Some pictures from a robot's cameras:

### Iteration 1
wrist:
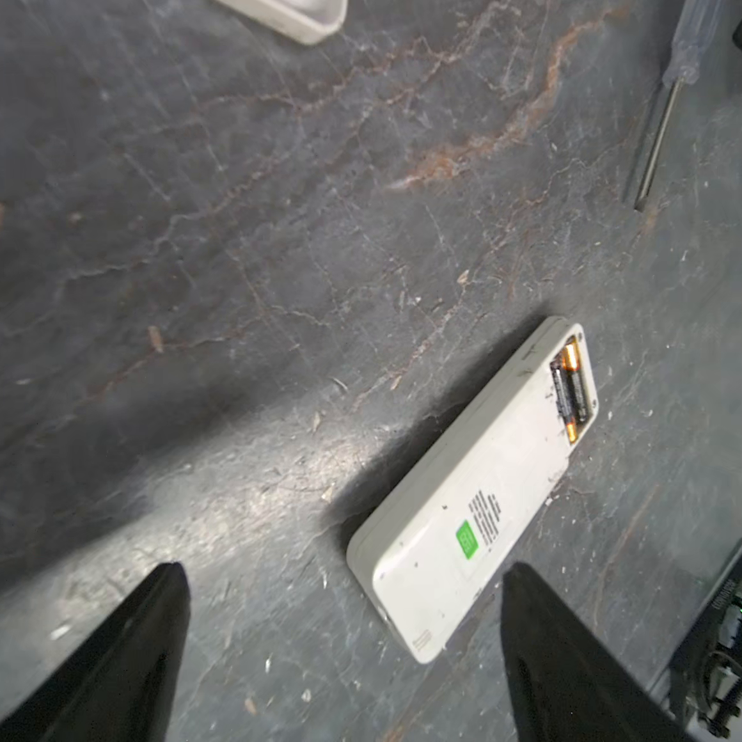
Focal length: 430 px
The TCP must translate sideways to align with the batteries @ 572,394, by 0.11 metres right.
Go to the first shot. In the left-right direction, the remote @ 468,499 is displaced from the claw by 0.05 metres right.

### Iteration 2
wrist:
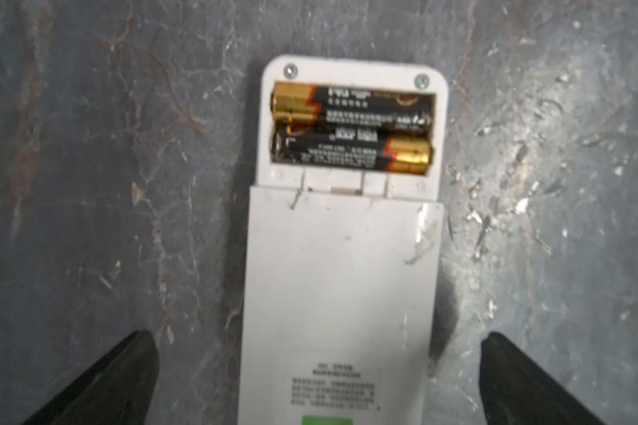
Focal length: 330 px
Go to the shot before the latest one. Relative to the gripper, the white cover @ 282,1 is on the left.
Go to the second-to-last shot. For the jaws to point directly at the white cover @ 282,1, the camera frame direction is up.
